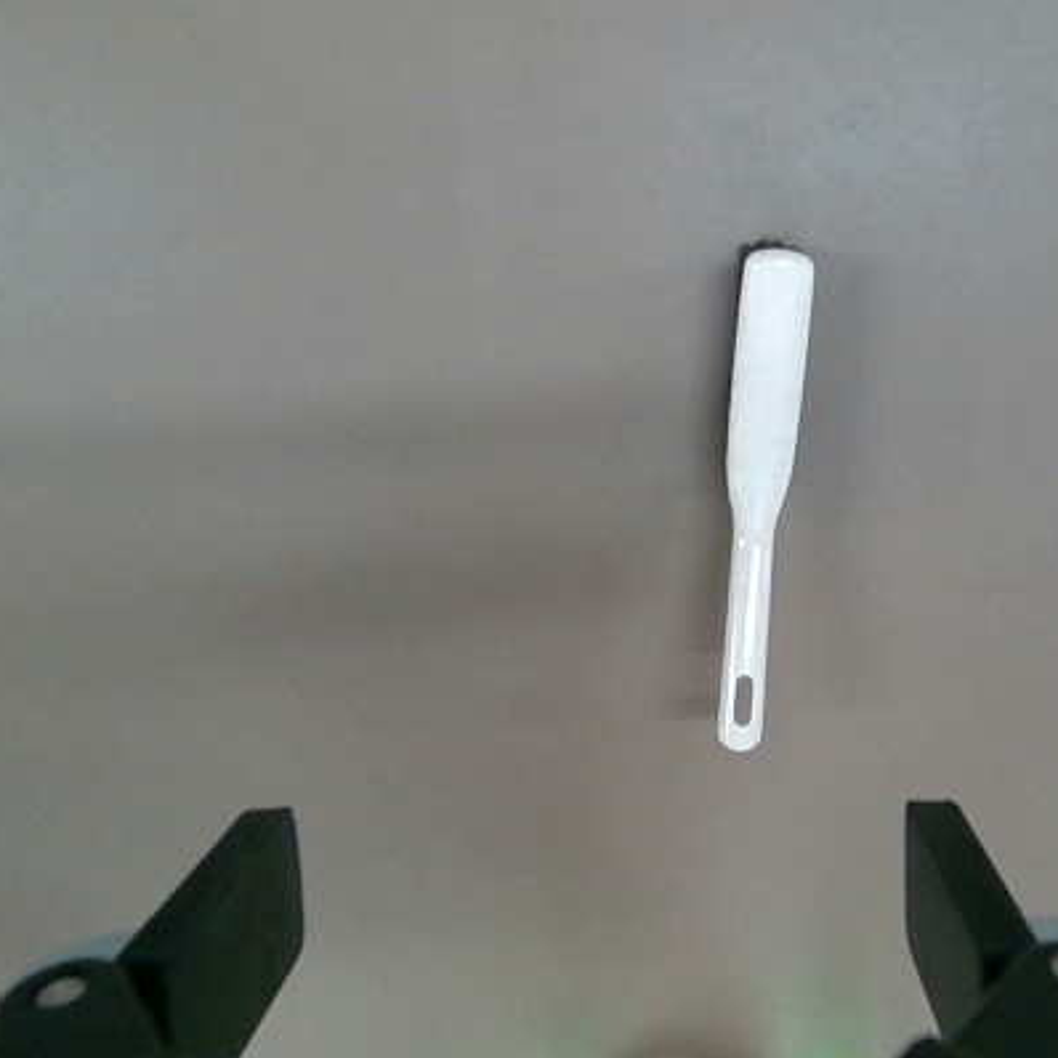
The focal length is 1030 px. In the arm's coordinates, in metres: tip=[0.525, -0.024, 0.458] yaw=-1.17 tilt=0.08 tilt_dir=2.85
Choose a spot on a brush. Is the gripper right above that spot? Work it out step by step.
Brush: pixel (756, 485)
Where the gripper would land: (684, 411)
Offset right in the image ~ 0.041 m
Offset up in the image ~ -0.036 m
Image right, in the arm's axes = (cos(yaw), sin(yaw)) = (cos(-1.17), sin(-1.17)) = (0.390, -0.921)
Image up, in the arm's axes = (-sin(yaw), cos(yaw)) = (0.921, 0.390)
Move = offset right * image right + offset up * image up = 0.041 * (0.390, -0.921) + (-0.036) * (0.921, 0.390) = (-0.017, -0.052) m
Target = tip + move = (0.525, -0.024) + (-0.017, -0.052) = (0.508, -0.076) m
Distance to move = sqrt((-0.017)**2 + (-0.052)**2) = 0.055 m
Lined up (within 0.02 m)? 0.055 >= 0.02, so no
